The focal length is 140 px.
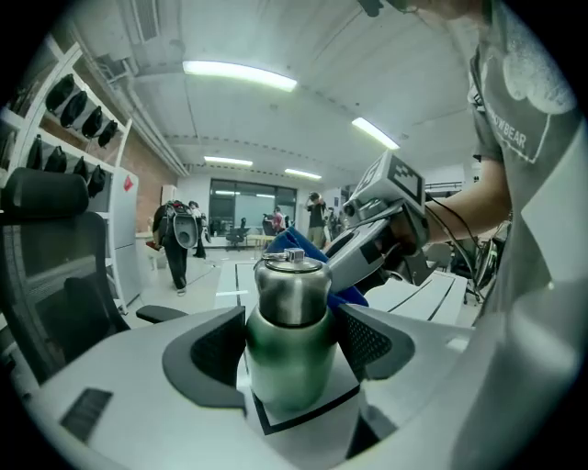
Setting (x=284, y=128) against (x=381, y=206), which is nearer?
(x=381, y=206)

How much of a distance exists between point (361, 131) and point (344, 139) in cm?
42.1

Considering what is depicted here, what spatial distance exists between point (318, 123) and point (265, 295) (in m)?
3.04

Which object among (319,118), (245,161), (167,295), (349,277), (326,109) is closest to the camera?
(349,277)

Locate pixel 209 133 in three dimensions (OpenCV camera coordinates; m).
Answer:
(-1.833, -2.265, 2.359)

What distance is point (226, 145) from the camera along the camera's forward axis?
2763 mm

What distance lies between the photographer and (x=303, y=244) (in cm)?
14.5

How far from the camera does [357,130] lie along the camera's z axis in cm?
219.4

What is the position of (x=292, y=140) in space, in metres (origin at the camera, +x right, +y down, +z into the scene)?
(-0.003, -2.205, 2.824)

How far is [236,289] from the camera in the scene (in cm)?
31.2

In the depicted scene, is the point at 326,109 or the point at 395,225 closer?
the point at 395,225

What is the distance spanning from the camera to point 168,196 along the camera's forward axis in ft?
9.00

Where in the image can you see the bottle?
(290,330)

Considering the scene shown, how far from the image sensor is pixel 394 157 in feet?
0.43

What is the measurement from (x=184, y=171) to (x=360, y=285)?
15.984ft

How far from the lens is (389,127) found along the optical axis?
1.86m

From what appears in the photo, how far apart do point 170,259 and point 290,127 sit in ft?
9.95

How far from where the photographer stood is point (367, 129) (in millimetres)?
1712
